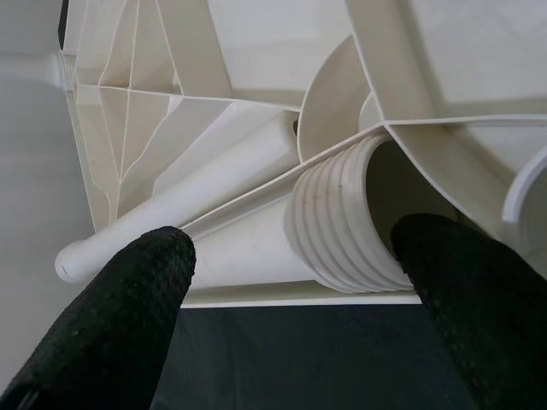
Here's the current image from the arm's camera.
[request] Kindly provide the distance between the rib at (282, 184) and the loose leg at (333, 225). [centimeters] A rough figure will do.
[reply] Roughly 3 cm in a straight line.
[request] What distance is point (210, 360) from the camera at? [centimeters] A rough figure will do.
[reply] About 27 cm from the camera.
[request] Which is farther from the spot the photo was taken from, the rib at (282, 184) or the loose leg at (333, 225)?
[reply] The rib, by depth.
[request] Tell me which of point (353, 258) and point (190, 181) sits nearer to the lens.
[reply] Looks like point (353, 258).
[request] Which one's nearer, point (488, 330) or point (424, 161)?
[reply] Looks like point (488, 330).
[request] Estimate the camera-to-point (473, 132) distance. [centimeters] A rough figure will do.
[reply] I'd estimate 10 cm.
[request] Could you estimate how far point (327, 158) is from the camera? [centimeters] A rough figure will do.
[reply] I'd say 10 cm.
